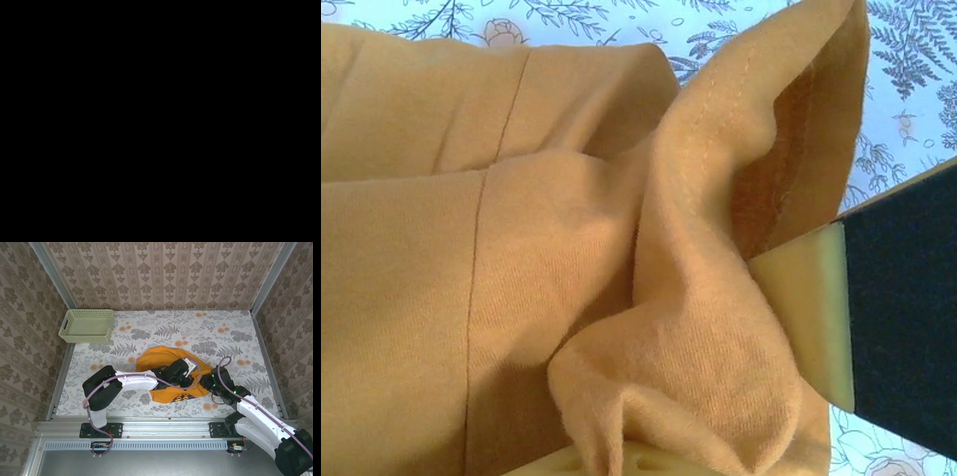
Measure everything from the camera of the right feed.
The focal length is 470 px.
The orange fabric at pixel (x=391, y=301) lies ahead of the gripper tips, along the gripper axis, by 0.3 in.
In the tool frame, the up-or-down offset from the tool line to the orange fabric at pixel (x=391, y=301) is 1.2 in up.
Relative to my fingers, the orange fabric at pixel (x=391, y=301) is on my left.
